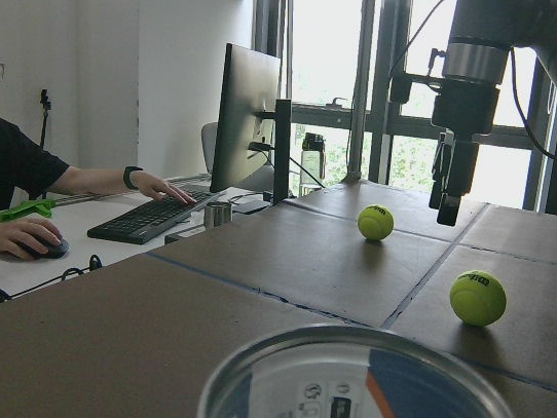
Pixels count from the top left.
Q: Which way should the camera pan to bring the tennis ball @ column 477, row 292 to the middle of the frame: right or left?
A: right
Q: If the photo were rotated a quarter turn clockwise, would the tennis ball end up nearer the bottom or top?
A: bottom
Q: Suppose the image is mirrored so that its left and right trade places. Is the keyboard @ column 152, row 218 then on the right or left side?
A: right
